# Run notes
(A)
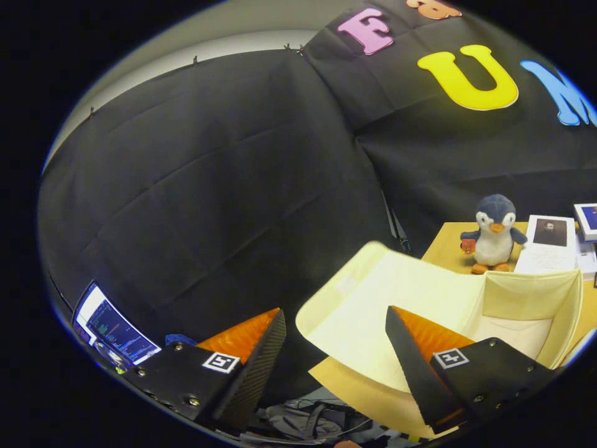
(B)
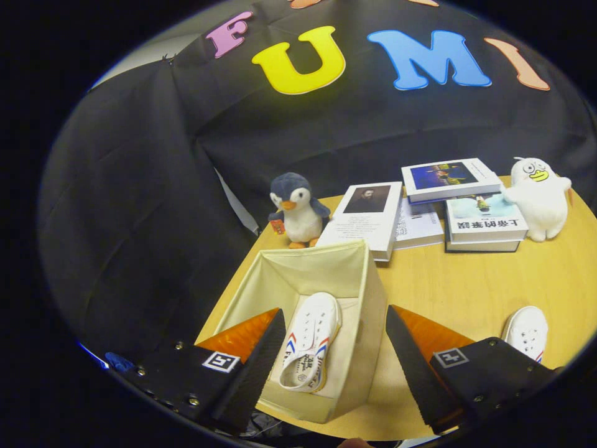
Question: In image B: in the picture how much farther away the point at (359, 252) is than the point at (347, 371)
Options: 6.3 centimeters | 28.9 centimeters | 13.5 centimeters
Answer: 13.5 centimeters

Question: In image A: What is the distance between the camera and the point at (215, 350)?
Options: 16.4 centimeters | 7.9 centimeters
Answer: 7.9 centimeters

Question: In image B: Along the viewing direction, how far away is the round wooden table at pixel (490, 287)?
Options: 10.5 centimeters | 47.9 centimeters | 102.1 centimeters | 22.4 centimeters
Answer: 22.4 centimeters

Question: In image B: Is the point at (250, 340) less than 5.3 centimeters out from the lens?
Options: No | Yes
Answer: No

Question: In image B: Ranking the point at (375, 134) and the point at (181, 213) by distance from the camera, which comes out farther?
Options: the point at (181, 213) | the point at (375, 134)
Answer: the point at (181, 213)

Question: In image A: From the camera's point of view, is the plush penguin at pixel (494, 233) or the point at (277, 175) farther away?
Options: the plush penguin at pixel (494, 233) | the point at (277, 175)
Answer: the point at (277, 175)

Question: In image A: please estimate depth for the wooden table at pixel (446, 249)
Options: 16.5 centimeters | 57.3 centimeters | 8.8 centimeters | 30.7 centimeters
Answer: 57.3 centimeters

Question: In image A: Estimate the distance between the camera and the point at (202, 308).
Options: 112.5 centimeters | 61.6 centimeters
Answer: 61.6 centimeters

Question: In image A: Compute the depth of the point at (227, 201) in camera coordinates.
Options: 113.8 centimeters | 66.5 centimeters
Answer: 66.5 centimeters

